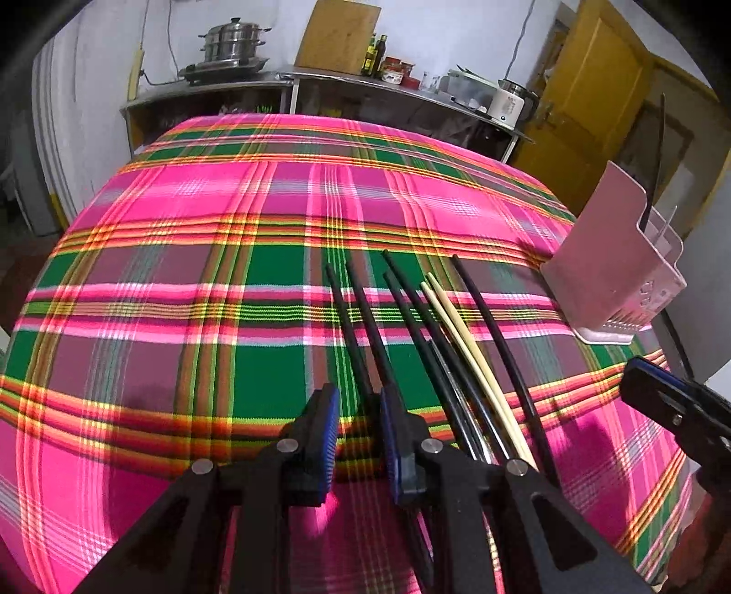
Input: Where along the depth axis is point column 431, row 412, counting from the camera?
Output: approximately 13.4 centimeters
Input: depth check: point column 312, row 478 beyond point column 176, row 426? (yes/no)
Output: no
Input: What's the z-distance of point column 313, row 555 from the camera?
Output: approximately 8.4 centimeters
